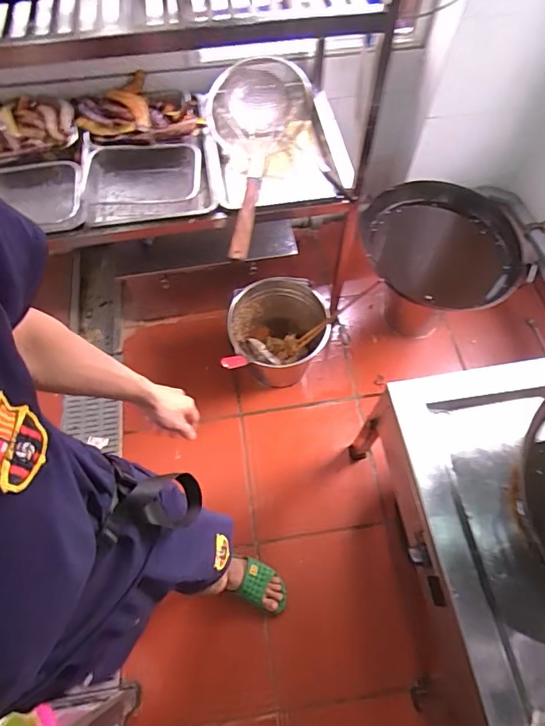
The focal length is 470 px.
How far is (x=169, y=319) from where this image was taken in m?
1.75

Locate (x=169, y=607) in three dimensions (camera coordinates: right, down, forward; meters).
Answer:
(-0.296, 0.698, 1.412)

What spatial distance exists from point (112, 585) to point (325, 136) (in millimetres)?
1313

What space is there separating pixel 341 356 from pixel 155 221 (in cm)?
83.3

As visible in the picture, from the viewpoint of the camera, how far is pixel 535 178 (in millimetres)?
1654

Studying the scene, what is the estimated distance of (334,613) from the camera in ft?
4.49

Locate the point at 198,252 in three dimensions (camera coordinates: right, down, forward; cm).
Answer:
(-24.9, -37.4, 155.5)

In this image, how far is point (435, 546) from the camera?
97.6 centimetres

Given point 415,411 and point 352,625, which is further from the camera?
point 352,625

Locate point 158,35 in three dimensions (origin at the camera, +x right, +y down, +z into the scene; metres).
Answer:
(-0.195, -0.561, 0.766)

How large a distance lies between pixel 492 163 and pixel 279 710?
1.82 m

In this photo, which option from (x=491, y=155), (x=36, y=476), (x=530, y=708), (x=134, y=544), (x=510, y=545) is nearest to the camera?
(x=36, y=476)

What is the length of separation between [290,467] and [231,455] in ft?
0.65

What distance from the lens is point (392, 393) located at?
1056mm

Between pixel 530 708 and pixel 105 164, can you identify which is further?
pixel 105 164

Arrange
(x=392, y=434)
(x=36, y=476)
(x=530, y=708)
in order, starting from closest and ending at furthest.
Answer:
(x=36, y=476)
(x=530, y=708)
(x=392, y=434)

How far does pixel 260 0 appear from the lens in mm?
915

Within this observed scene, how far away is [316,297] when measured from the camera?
150.0 cm

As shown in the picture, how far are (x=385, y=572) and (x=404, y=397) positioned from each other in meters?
0.61

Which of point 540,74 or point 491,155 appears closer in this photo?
point 540,74

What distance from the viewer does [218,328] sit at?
1.72 metres

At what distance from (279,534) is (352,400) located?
49.3 centimetres

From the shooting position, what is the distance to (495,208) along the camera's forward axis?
146.1 cm
